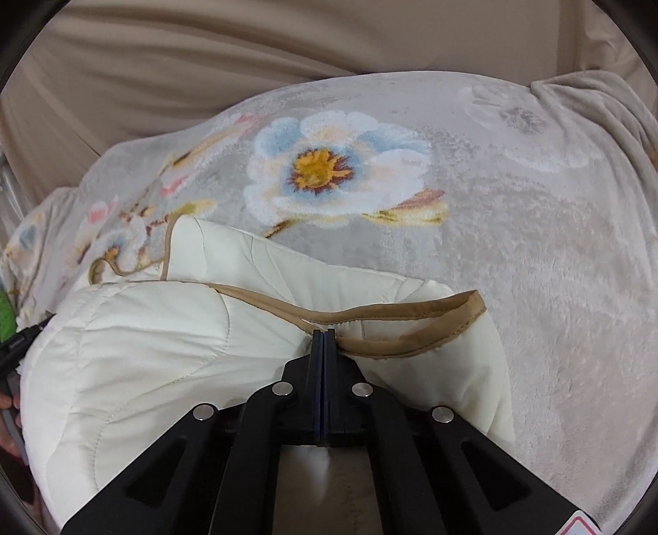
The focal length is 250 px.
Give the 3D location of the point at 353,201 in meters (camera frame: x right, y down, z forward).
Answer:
(0.018, -0.056, 0.188)

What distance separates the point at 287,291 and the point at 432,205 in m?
0.117

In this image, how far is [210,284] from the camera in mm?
154

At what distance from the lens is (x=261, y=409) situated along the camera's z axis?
0.222 feet

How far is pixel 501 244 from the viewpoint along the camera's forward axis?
0.452 ft

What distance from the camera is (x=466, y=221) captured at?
0.504ft

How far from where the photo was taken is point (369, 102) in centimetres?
24.5

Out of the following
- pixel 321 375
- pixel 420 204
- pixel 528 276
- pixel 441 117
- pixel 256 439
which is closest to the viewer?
pixel 256 439

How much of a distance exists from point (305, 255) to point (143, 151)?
0.471 meters

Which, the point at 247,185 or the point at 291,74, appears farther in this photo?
the point at 291,74

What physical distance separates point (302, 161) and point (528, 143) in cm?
23.5

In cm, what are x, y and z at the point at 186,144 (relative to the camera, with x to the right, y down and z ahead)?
(-24.7, -22.7, 34.7)

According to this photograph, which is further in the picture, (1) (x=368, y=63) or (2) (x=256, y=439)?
(1) (x=368, y=63)

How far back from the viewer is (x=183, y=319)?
0.139 meters

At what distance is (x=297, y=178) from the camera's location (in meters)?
0.208

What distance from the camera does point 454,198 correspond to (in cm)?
16.4

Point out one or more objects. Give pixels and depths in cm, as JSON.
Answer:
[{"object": "blanket", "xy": [514, 255], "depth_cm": 13.1}]

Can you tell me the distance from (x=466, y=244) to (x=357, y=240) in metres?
0.074
